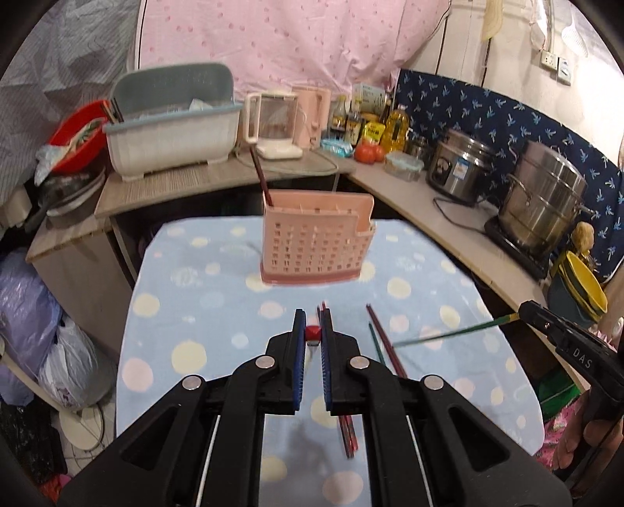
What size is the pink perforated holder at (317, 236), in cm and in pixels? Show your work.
Actual span ~ 15.8 cm
Edges: (316, 283), (320, 191)
Span in pixels = sqrt((320 - 316)**2 + (283 - 191)**2) = 92 px
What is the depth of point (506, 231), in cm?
58.7
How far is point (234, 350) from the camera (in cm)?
30.0
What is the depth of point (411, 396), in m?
0.06
